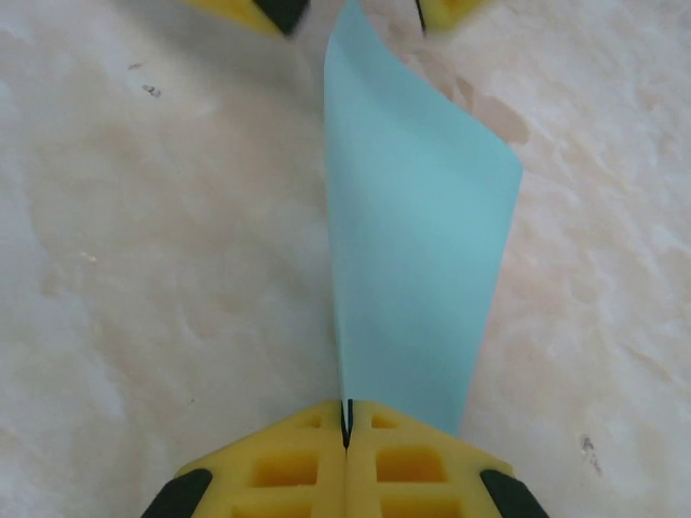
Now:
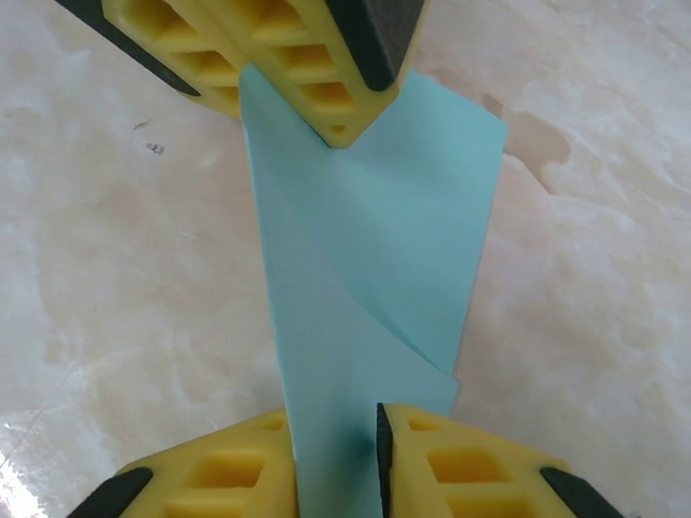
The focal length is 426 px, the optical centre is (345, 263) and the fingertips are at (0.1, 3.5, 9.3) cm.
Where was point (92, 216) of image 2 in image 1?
[86, 151]
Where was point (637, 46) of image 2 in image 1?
[578, 53]
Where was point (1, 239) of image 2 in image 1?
out of view
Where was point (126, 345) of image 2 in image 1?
[129, 280]
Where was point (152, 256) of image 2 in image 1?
[152, 195]
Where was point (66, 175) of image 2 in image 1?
[56, 107]
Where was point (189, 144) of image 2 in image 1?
[186, 90]
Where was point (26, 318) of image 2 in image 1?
[16, 250]
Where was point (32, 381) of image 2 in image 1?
[27, 314]
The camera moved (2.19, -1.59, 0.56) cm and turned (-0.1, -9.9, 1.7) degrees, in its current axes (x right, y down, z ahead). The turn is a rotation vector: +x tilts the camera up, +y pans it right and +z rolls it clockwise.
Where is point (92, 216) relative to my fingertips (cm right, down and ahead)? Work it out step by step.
Same point in image 1: (86, 151)
Lens distortion: small
Corrected for the turn = (86, 151) rotated by (0.1, 9.9, -1.7) degrees = (175, 166)
Shift in x = 175 - 92 = 83 px
Pixels from centre = 175 - 345 = -170 px
Depth = (focal length · move right - pixels from centre · move ahead) / shift = (426 · 2.19 - (-170) · 0.56) / 83 = (932.94 - (-95.2)) / 83 = 1028.14 / 83 = 12.4 cm
Right of the camera = (x - centre x) · depth / focal length = (92 - 345) · 12.4 / 426 = -7.4 cm
Down from the camera = (y - centre y) · depth / focal length = (216 - 263) · 12.4 / 426 = -1.4 cm
Offset = (right, down, depth) - fingertips = (-7.4, -1.4, 12.4) - (0.1, 3.5, 9.3) = (-7.5, -4.9, 3.1) cm
Between the fingers? no
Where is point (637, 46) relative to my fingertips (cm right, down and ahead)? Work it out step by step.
Same point in image 1: (578, 53)
Lens distortion: small
Corrected for the turn = (578, 53) rotated by (0.1, 9.9, -1.7) degrees = (678, 18)
Shift in x = 678 - 637 = 41 px
Pixels from centre = 678 - 345 = 333 px
Depth = (focal length · move right - pixels from centre · move ahead) / shift = (426 · 2.19 - 333 · 0.56) / 41 = (932.94 - 186.48) / 41 = 746.46 / 41 = 18.2 cm
Right of the camera ≈ 12.6 cm
Down from the camera ≈ -9.4 cm
Offset = (right, down, depth) - fingertips = (12.6, -9.4, 18.2) - (0.1, 3.5, 9.3) = (12.5, -12.9, 8.9) cm
Between the fingers? no
